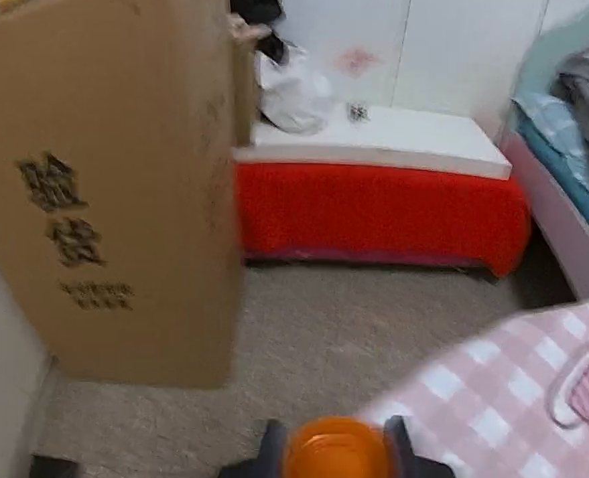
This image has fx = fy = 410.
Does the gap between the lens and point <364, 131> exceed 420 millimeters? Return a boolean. True
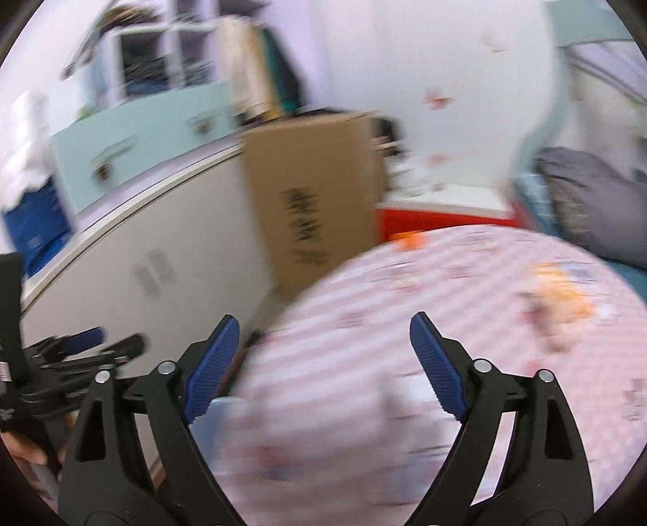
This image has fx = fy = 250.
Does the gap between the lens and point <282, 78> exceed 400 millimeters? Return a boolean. True
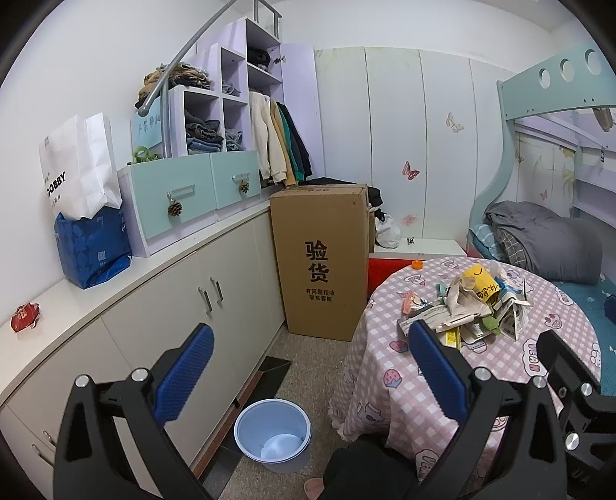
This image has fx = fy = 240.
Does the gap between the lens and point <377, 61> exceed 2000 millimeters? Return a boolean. False
